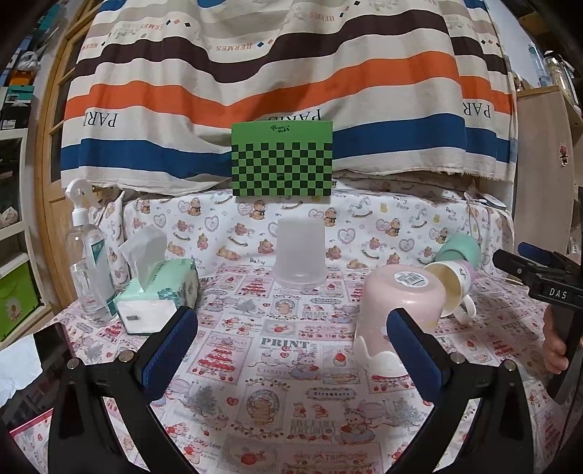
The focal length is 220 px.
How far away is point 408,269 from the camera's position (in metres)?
0.206

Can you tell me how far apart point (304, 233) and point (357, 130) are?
0.246 meters

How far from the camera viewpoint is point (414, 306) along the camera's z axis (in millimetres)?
158

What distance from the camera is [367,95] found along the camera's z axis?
1.178 feet

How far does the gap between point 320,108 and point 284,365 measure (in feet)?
1.553

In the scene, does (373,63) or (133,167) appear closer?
(373,63)

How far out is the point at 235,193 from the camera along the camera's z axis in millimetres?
386

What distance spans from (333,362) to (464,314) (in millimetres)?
229

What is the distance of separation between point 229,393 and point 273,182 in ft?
1.054

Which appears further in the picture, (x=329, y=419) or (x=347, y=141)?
(x=347, y=141)

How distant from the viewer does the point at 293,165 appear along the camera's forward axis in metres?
0.364

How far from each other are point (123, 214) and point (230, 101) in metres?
0.352

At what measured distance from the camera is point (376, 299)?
0.584 feet

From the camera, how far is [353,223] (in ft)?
1.370

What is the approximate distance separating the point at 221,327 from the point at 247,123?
320 mm

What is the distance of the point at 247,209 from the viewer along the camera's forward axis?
16.20 inches

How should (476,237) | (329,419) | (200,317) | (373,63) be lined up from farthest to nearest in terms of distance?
(476,237), (373,63), (200,317), (329,419)

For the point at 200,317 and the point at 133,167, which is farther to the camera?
the point at 133,167

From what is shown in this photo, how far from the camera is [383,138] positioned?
0.385 meters

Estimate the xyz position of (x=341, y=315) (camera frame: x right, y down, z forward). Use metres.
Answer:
(0.070, 0.098, 0.288)

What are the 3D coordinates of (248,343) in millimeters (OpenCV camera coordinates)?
(-47, 113, 234)

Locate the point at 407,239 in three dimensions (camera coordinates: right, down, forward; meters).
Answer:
(0.242, -0.008, 0.418)

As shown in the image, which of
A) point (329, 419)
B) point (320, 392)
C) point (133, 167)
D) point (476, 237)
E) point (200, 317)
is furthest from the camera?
point (476, 237)
